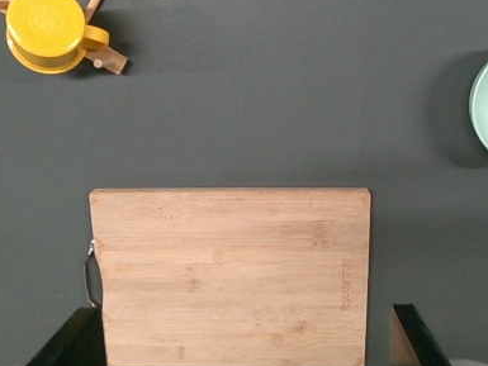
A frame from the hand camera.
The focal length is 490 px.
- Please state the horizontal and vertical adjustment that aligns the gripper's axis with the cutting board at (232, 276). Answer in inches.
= 1.9 left, then 5.0 down
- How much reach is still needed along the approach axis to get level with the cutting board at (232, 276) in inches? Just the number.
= 16.6
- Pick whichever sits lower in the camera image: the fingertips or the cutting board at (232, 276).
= the fingertips
